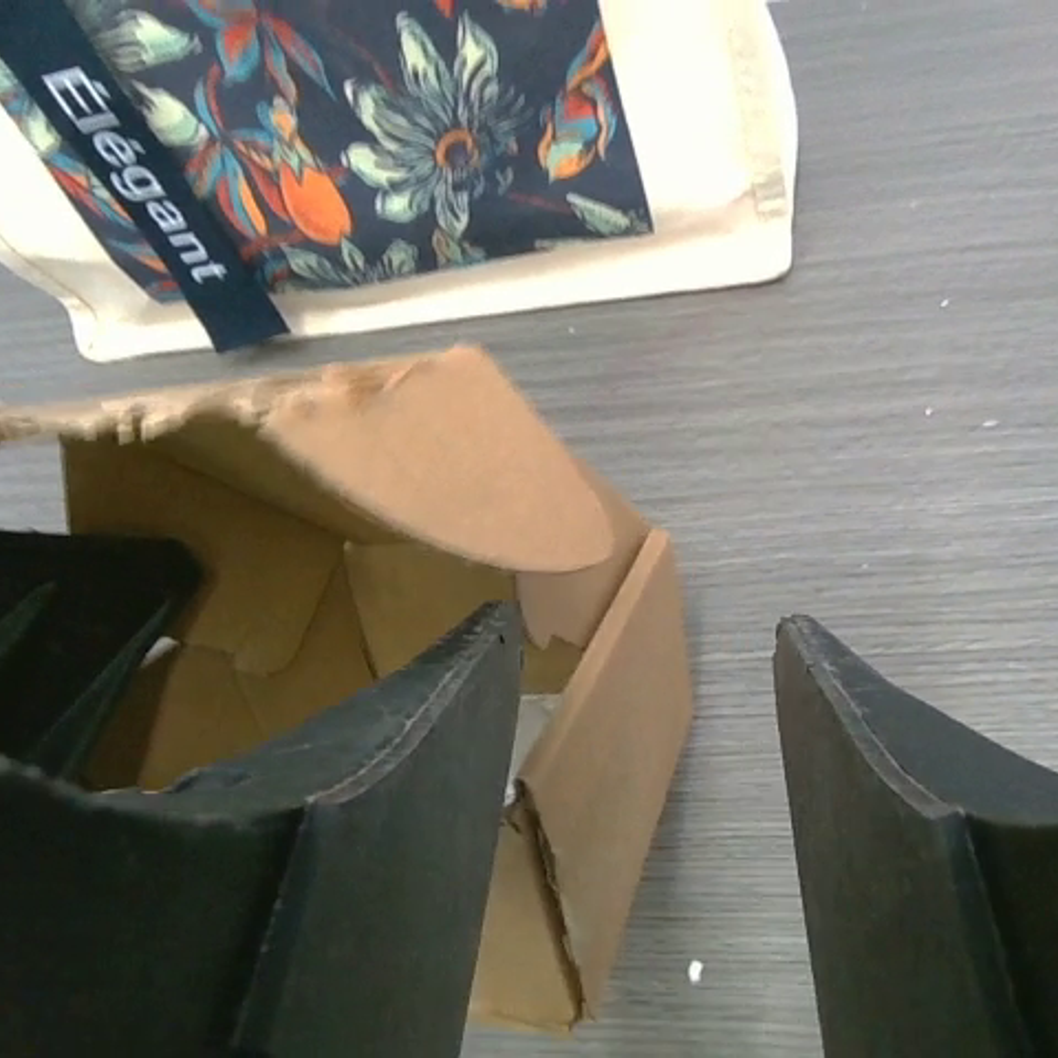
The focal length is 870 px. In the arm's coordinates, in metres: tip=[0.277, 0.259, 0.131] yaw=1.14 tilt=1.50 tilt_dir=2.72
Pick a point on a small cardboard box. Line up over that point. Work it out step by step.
Small cardboard box: at (351, 567)
Where the gripper would land: (736, 832)
Offset right in the picture ≈ -0.099 m
Offset up in the picture ≈ 0.061 m
Picture right, in the arm's axes = (cos(yaw), sin(yaw)) = (cos(1.14), sin(1.14)) = (0.418, 0.909)
Picture up, in the arm's axes = (-sin(yaw), cos(yaw)) = (-0.909, 0.418)
Move = offset right × picture right + offset up × picture up = -0.099 × (0.418, 0.909) + 0.061 × (-0.909, 0.418) = (-0.097, -0.064) m
Goal = tip + move = (0.277, 0.259) + (-0.097, -0.064) = (0.180, 0.195) m
Length of the move = √((-0.097)² + (-0.064)²) = 0.116 m
Lined up before moving (within 0.02 m)? 0.116 ≥ 0.02, so no
